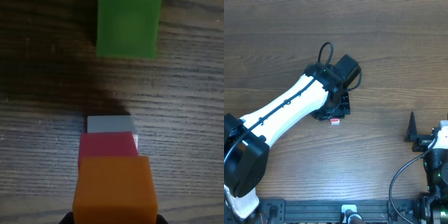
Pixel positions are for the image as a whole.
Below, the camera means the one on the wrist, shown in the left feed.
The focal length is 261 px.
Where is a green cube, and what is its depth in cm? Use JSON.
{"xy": [128, 23], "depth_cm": 10.7}
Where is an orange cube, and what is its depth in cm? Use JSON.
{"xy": [115, 193], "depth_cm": 8.6}
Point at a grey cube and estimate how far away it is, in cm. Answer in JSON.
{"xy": [110, 124], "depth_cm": 14.7}
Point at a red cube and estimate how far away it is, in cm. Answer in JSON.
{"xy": [107, 145], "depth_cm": 11.8}
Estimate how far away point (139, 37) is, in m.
0.110
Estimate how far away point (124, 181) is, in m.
0.090
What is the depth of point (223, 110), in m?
0.159
